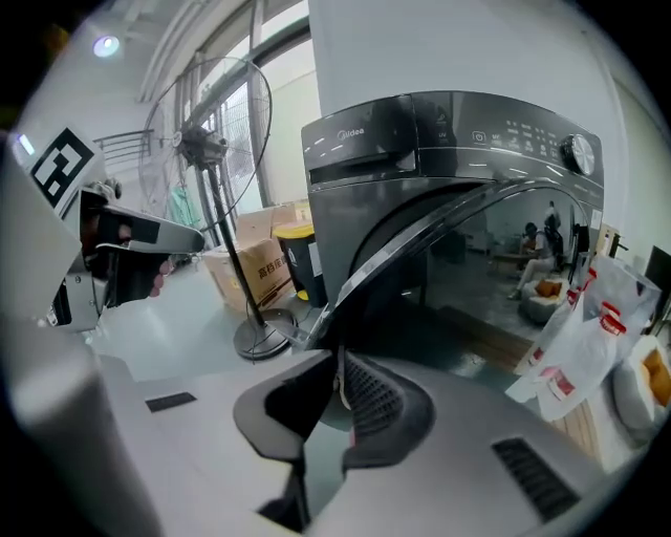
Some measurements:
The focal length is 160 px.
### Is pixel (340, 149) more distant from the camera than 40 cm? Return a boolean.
False

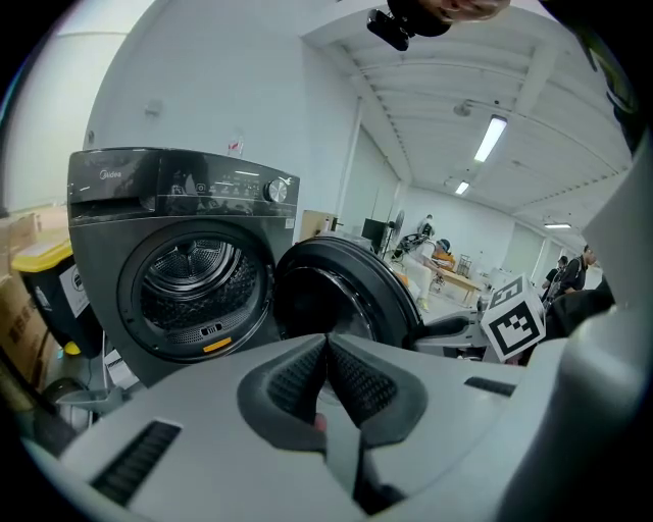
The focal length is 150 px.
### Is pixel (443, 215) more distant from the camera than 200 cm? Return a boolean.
True

